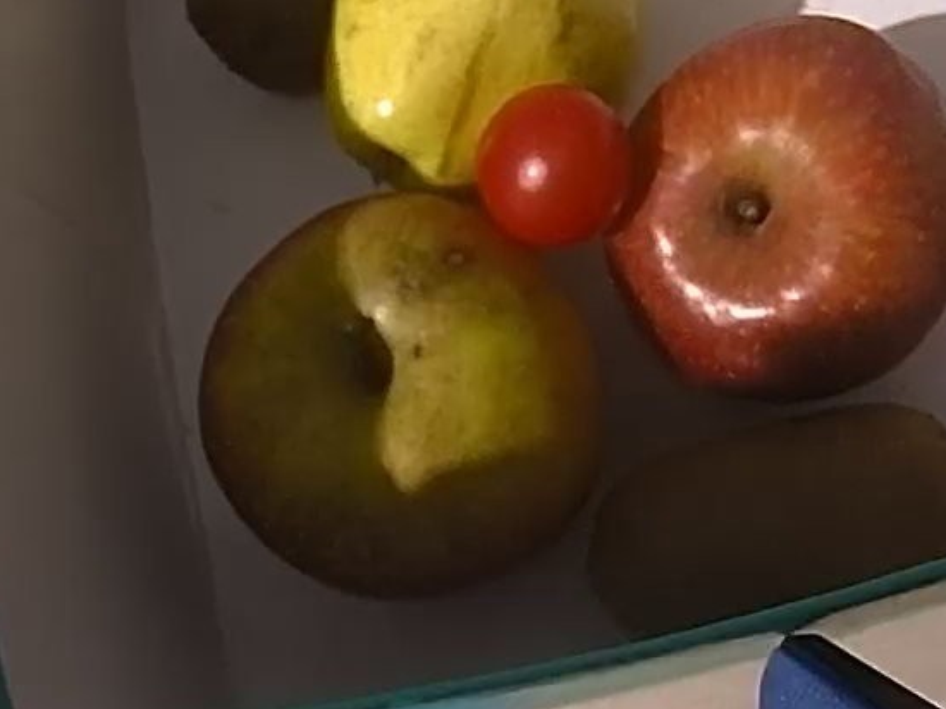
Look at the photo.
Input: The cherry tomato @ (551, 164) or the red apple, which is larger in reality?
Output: red apple
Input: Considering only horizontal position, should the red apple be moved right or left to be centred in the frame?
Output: left
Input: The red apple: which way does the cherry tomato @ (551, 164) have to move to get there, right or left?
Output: right
